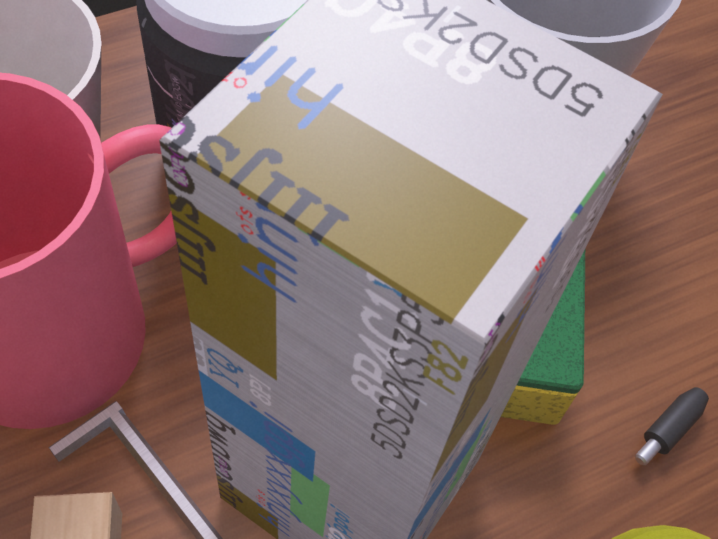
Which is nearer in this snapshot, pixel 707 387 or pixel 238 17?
pixel 238 17

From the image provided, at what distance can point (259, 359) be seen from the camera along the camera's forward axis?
235 mm

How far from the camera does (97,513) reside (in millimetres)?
334

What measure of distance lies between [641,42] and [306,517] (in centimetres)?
22.0

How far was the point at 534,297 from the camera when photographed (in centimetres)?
19.8

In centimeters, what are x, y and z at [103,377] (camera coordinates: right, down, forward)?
(-9.6, 4.1, 36.8)

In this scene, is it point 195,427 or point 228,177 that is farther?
point 195,427

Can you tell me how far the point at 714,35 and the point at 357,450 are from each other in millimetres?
368

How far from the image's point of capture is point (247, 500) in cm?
34.4

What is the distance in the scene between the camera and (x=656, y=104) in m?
0.197

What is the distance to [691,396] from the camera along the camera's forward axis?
1.277 ft

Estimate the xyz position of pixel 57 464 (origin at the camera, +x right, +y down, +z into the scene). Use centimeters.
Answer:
(-11.4, 7.4, 36.9)

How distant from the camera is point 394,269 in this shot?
170 millimetres

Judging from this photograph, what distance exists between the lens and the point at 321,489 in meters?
0.281

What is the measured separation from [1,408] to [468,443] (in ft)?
0.604

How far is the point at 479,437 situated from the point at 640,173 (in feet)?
0.689

